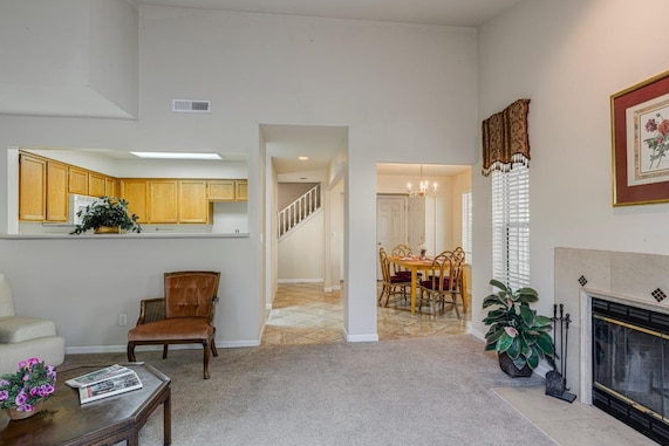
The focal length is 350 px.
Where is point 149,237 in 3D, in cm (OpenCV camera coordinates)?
(-197, 15, 370)

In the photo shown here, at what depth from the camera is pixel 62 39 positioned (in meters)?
2.88

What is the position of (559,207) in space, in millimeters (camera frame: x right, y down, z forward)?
(1920, -127, 2975)

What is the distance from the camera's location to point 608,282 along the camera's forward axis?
250 cm

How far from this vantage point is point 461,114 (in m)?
4.18

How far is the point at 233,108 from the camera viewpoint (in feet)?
12.6

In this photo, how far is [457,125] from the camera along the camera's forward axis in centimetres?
416

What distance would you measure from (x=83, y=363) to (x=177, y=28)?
11.7 feet

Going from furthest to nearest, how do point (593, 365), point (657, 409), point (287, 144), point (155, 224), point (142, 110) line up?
point (155, 224), point (287, 144), point (142, 110), point (593, 365), point (657, 409)

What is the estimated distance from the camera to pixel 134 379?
6.75 ft

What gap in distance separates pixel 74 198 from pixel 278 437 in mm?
4378

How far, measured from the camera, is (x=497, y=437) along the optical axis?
7.14 feet

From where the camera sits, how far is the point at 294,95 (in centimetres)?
394

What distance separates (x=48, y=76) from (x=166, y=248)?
1.81 metres

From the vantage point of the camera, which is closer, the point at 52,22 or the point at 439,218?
the point at 52,22

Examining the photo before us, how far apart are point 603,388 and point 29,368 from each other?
3.68 m

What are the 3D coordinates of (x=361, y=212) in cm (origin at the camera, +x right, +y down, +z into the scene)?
(31, -12, 402)

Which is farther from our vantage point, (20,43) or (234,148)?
(234,148)

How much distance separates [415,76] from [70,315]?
182 inches

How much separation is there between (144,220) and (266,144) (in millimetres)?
2634

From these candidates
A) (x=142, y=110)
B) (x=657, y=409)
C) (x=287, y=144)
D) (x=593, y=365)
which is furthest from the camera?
(x=287, y=144)

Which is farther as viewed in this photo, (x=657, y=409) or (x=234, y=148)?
(x=234, y=148)

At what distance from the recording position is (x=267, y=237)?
5.25 meters
